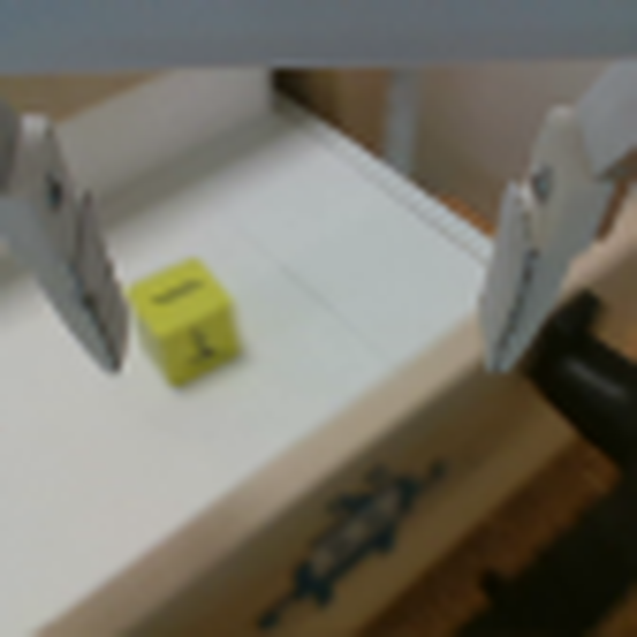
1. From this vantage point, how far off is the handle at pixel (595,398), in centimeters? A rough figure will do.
approx. 28cm
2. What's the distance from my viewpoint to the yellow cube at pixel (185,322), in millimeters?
approx. 313mm
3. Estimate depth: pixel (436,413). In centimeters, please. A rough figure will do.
approx. 27cm
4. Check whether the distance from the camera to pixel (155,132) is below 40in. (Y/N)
Y
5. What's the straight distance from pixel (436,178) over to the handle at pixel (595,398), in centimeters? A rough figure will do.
approx. 30cm
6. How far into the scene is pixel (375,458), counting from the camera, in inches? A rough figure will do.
approx. 10in
